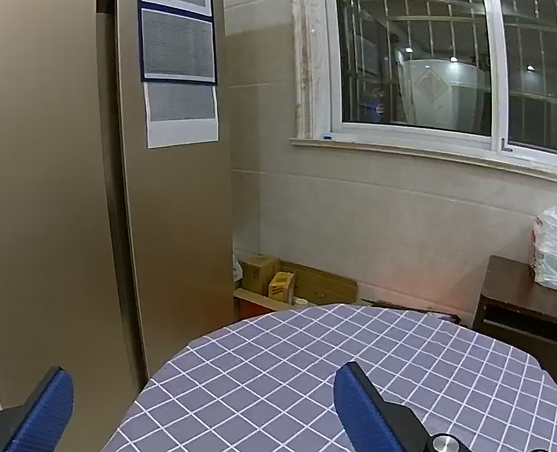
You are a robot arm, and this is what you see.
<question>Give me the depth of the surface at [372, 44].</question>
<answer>Around 56.4 inches.</answer>
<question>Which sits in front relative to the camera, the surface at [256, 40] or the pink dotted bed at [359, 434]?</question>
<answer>No pink dotted bed in view, so I can't say.</answer>
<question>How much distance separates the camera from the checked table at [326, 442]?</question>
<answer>Around 13.3 inches.</answer>
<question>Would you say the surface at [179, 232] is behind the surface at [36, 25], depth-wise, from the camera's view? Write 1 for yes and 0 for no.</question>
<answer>1</answer>
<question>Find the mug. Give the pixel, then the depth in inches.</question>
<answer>I don't see a mug.</answer>
